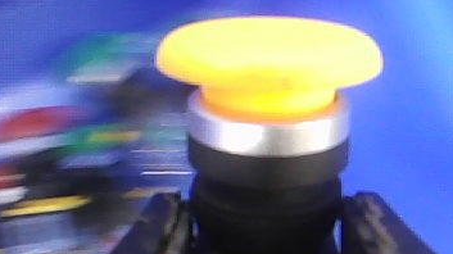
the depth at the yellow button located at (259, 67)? 3.9 inches
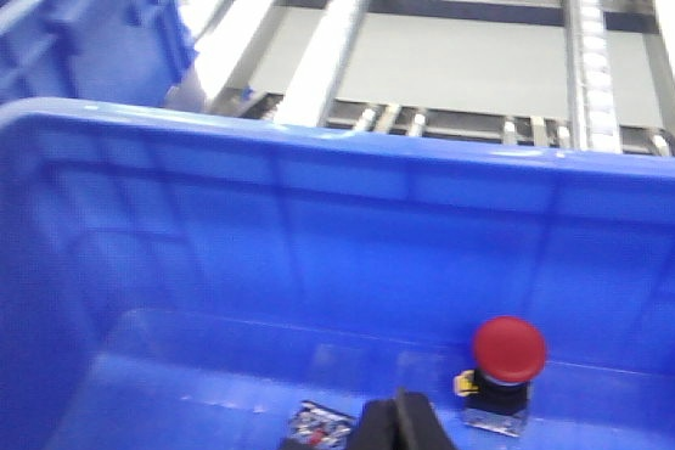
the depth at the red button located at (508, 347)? 11.7 inches
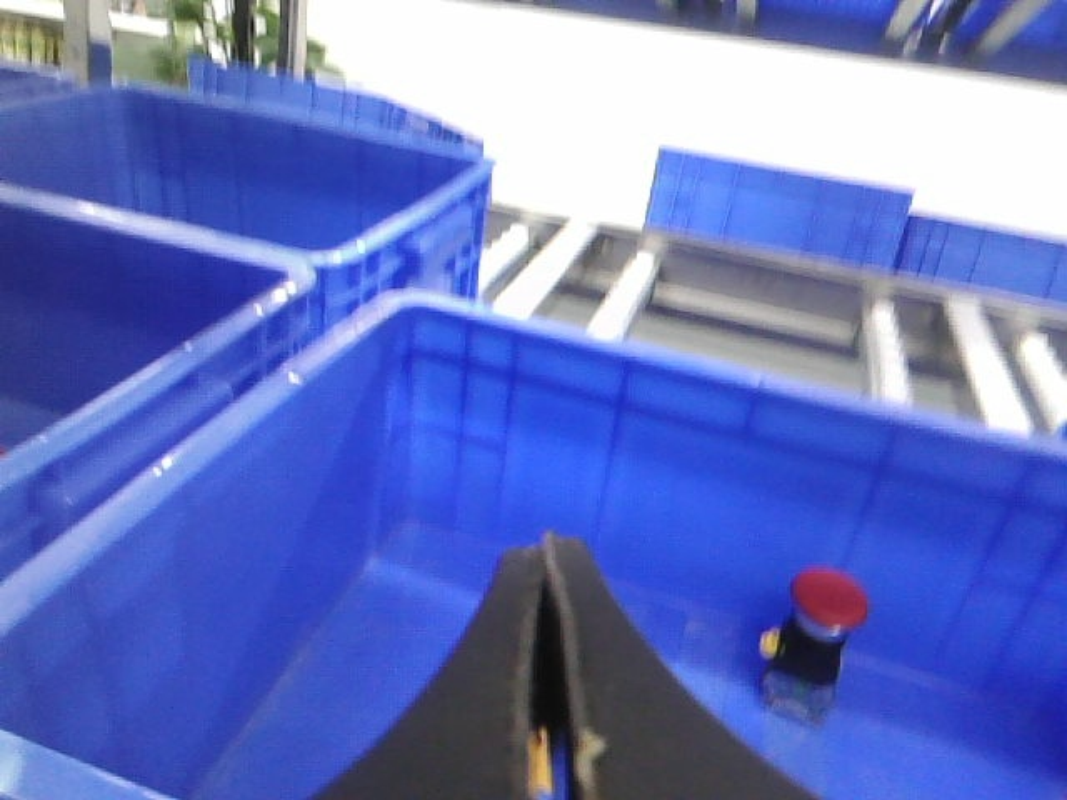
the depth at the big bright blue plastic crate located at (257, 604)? 14.6 inches
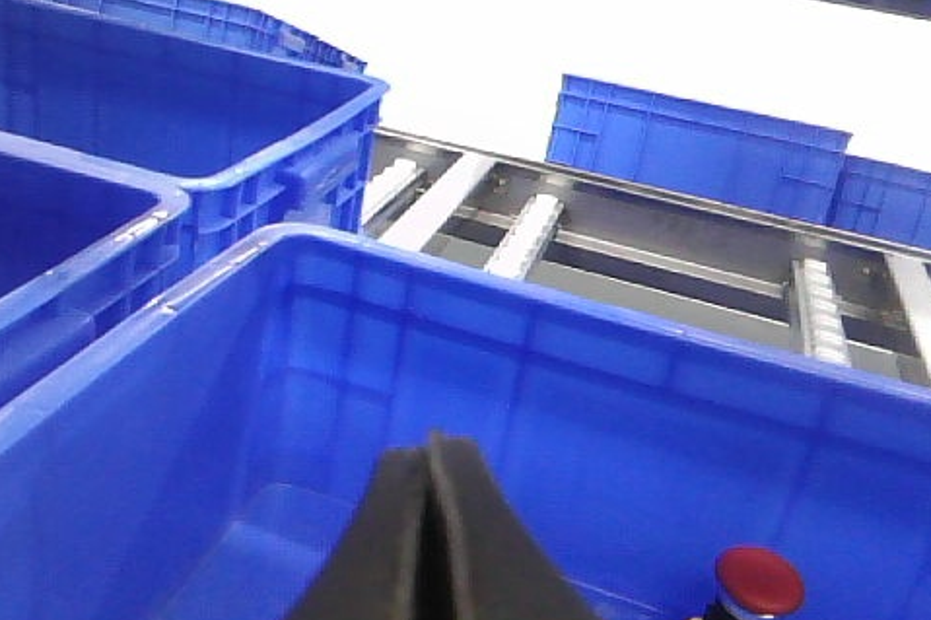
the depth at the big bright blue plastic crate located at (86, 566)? 14.3 inches
